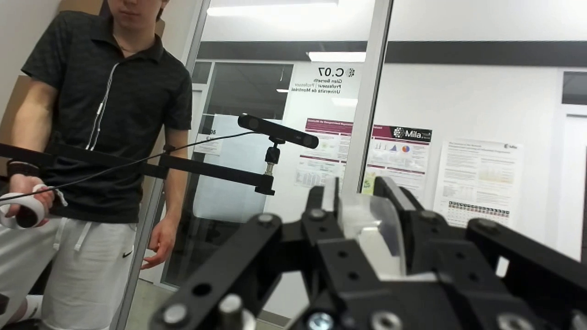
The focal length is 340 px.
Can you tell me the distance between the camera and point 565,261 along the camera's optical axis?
10.6 centimetres

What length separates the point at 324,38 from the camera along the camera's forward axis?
9.029 feet

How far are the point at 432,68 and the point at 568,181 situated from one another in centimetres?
118.6

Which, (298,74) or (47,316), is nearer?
(47,316)

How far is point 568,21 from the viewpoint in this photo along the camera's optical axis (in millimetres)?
2260

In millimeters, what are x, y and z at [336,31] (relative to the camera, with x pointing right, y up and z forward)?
(351, 1081, 2719)

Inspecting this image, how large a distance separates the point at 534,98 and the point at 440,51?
0.72 metres

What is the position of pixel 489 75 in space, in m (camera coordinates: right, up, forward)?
(1.420, 0.648, 2.434)

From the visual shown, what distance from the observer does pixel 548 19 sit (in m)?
2.30

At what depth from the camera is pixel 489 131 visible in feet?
7.91

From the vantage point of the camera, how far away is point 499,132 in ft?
7.82

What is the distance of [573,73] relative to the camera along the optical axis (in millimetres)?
2260

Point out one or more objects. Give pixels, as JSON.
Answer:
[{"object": "jar", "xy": [369, 220]}]

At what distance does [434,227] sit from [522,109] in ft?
8.98

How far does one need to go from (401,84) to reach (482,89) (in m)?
0.57

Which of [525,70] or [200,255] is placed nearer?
[525,70]

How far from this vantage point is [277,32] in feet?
9.57

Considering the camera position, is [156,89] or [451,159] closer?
[156,89]
